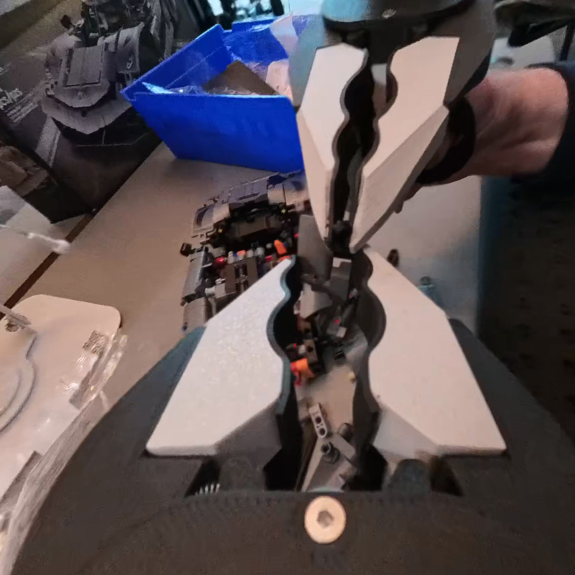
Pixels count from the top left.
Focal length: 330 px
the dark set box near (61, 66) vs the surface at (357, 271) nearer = the surface at (357, 271)
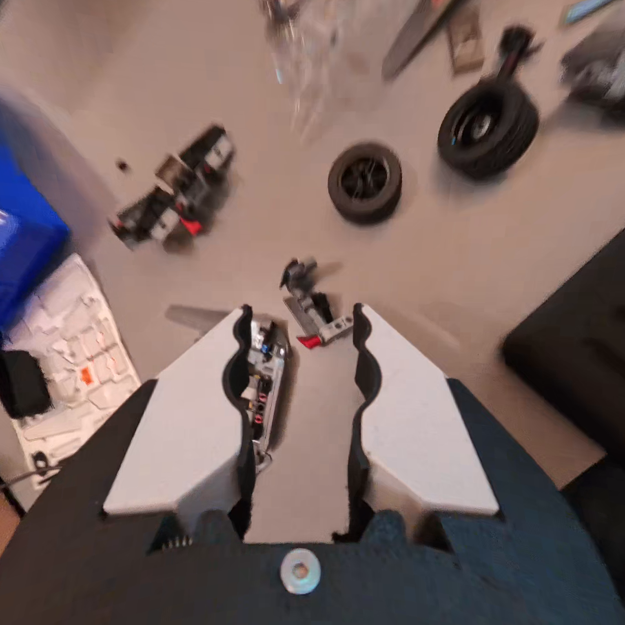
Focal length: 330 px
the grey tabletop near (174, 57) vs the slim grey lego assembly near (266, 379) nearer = the slim grey lego assembly
